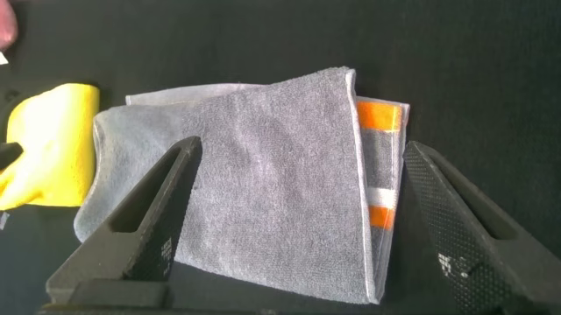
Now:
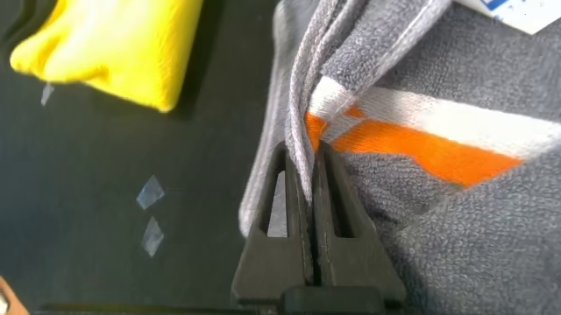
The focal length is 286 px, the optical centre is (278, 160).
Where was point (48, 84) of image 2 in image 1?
[4, 212]
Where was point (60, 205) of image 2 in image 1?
[23, 300]
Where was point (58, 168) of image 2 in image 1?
[18, 272]
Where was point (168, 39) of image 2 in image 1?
[76, 164]
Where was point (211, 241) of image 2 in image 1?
hidden
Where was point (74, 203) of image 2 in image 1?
[34, 294]
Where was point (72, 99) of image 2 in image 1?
[23, 218]
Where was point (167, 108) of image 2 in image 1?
[86, 203]
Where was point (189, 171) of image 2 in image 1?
hidden
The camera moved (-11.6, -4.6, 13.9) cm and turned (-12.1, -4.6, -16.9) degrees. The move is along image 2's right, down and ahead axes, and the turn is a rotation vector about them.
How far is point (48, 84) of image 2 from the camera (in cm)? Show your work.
Match in image 1: (4, 212)
Lens distortion: small
Corrected for the turn = (4, 212) rotated by (12.1, 4.6, 16.9) degrees = (47, 77)
Parallax in y = 77 - 84 = -7 px, too small to triangulate
Estimated depth ~ 32.1 cm
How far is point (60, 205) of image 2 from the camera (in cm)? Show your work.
Match in image 1: (23, 300)
Lens distortion: small
Corrected for the turn = (23, 300) rotated by (12.1, 4.6, 16.9) degrees = (55, 160)
Parallax in y = 160 - 205 = -45 px
Pixels from centre = 160 - 160 = 0 px
Depth = (focal length * move down - pixels from centre * move ahead) / parallax = (286 * (-4.6) - 0 * 13.9) / (-45) = (-1315.6 - 0) / (-45) = -1315.6 / (-45) = 29.2 cm
